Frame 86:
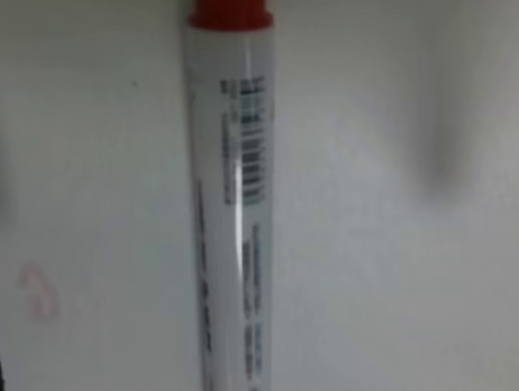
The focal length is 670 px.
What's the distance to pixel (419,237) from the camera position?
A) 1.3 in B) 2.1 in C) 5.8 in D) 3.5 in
C)
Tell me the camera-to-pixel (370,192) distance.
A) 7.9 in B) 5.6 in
B)
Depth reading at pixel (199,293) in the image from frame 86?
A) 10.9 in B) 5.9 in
B)
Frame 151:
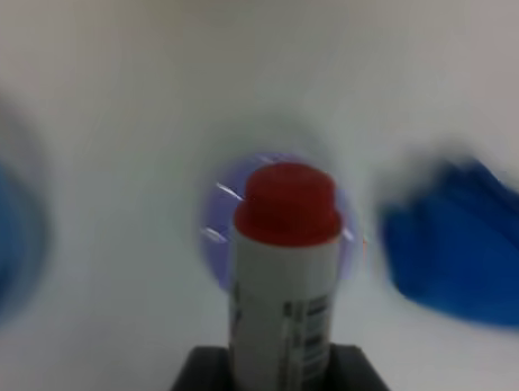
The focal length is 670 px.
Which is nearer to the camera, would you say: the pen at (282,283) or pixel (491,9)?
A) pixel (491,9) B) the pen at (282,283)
B)
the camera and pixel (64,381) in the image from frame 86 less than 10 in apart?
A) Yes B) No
A)
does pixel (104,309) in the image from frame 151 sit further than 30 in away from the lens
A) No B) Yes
A)
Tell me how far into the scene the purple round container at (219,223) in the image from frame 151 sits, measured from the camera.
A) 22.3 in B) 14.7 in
B)
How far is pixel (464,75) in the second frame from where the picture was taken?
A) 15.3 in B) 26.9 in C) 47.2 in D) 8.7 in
A)
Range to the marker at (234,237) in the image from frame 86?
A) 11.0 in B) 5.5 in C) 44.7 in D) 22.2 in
B)
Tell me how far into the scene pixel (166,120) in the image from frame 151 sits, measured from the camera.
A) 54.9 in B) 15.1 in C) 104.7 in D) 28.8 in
B)
